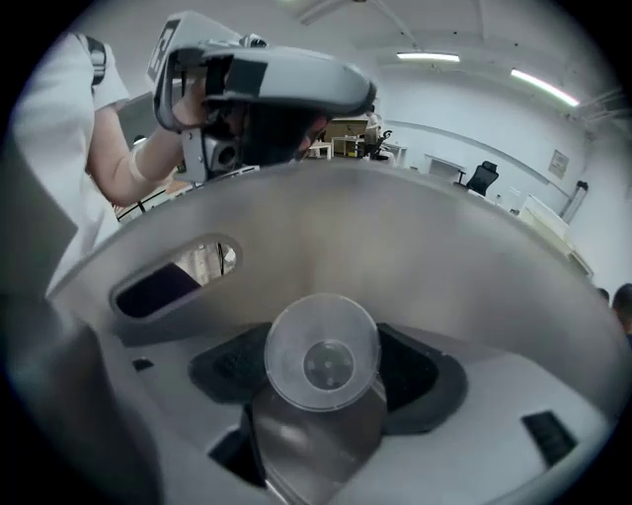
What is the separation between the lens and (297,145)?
103 millimetres

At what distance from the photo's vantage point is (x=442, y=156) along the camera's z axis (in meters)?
2.869

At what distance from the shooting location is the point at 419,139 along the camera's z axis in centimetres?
308.7

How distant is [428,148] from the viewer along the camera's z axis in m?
3.045

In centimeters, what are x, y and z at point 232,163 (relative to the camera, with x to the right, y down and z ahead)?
(-8.4, -8.3, 11.4)

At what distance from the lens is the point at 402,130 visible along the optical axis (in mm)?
3271

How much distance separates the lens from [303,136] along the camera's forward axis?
0.097 meters

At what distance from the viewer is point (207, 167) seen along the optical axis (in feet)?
0.334

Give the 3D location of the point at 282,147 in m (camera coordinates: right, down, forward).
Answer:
(-0.033, -0.085, 0.104)

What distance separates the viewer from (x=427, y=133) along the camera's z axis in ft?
9.358

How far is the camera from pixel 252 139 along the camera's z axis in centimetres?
9.9

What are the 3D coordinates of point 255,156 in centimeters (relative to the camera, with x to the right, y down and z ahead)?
(-6.0, -8.6, 11.2)
